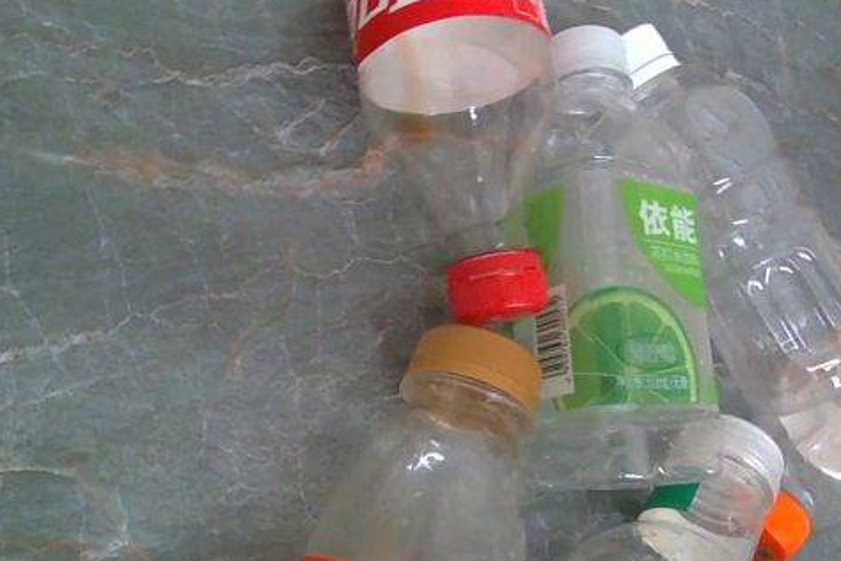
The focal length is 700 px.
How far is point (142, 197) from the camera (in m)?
0.192
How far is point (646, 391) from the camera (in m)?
0.207
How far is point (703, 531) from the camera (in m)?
0.231
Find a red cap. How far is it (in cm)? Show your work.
Location: (494, 284)
Edges: (447, 294), (545, 278)
Size in the image = √((545 - 447)² + (294 - 278)²) = 99 px
Actual size ≈ 2.9 cm
Depth = focal length · actual size / size in the image = 700 · 2.9 / 99 = 20.5 cm
